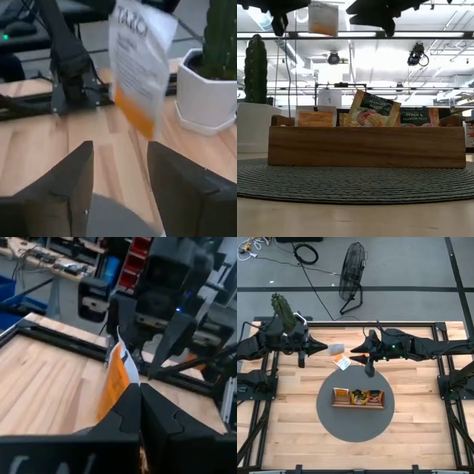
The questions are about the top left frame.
<question>Sideways move to line up with the white-and-orange tea sachet located at <140, 61>, please. (in centimeters) Answer in JSON. Count right as positive.</question>
<answer>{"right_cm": 1.6}</answer>
<question>Along the approach direction, how far must the gripper still advance to reach the white pot located at <210, 100>? (in centimeters) Answer in JSON.</question>
<answer>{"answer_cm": 30.6}</answer>
<question>In the direction the gripper is pointing, how far off is the white-and-orange tea sachet located at <140, 61>? (in centimeters) Answer in JSON.</question>
<answer>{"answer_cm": 6.3}</answer>
